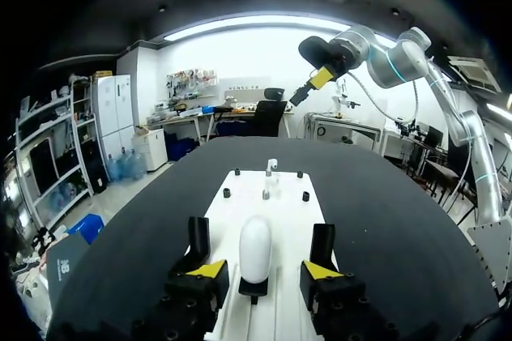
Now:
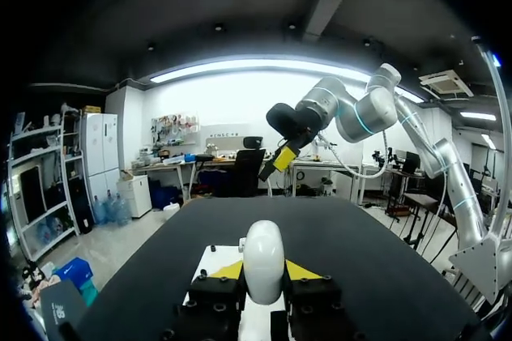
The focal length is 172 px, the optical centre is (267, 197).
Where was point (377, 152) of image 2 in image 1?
[400, 119]
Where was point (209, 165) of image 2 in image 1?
[228, 116]
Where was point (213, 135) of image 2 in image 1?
[232, 88]
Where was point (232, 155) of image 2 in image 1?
[251, 107]
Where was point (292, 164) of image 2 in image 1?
[314, 118]
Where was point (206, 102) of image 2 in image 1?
[225, 56]
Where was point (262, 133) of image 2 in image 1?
[284, 86]
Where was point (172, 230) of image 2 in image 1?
[191, 162]
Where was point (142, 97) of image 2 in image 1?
[155, 56]
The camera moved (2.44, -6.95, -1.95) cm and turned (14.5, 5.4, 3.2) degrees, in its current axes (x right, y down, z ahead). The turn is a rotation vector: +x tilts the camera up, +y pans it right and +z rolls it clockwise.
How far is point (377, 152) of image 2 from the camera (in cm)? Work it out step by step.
Same point in image 1: (400, 119)
Lens distortion: too large to triangulate
Depth by eye: about 262.3 cm
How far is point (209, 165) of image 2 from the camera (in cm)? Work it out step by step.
Same point in image 1: (228, 116)
Lens distortion: too large to triangulate
Depth by eye: about 257.5 cm
